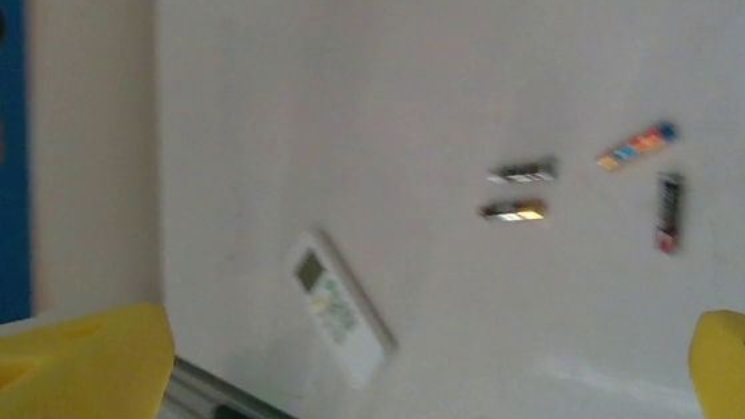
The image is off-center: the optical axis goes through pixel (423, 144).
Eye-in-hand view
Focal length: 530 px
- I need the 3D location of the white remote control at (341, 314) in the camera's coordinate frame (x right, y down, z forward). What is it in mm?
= (-69, 143, 439)
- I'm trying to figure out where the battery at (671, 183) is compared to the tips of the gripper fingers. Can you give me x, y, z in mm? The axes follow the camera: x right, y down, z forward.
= (129, -13, 182)
